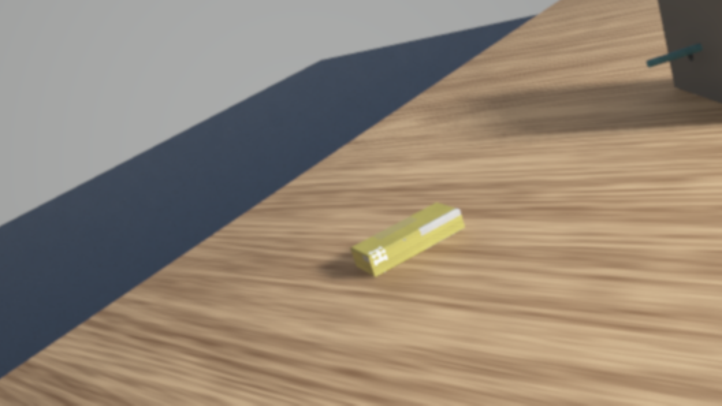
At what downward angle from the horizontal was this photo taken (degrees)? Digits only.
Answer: 20
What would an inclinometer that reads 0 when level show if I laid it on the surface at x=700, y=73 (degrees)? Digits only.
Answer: 90
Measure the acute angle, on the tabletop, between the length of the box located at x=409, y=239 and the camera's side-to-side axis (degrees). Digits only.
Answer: 29
